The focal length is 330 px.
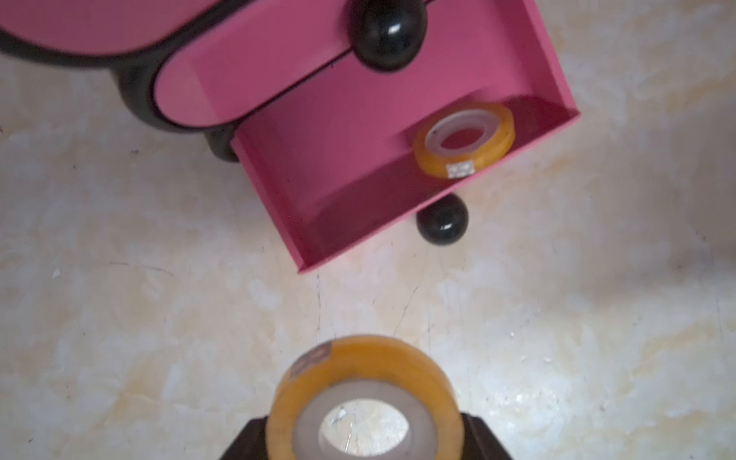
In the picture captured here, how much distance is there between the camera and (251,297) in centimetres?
21.5

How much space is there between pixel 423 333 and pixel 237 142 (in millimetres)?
152

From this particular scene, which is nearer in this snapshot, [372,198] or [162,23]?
[162,23]

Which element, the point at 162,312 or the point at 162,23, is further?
the point at 162,312

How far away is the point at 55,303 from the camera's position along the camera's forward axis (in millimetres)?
221

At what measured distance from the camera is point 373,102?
0.635 ft

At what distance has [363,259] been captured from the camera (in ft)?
0.693

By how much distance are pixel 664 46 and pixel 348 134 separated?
19.1cm

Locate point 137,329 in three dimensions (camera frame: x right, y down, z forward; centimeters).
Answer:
(-15.9, 6.4, 21.9)

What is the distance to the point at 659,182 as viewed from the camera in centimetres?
20.3

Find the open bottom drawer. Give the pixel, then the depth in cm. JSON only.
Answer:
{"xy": [335, 172], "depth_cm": 19.5}

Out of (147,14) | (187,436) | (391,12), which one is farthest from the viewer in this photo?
(187,436)

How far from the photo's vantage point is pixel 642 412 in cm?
20.5

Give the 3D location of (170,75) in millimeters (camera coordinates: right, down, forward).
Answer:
(-66, -48, 110)

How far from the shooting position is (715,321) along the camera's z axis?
202 millimetres

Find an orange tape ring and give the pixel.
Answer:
[361, 361]

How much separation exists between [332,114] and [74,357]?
0.237 m

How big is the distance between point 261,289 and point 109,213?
0.115 m

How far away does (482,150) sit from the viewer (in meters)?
0.165
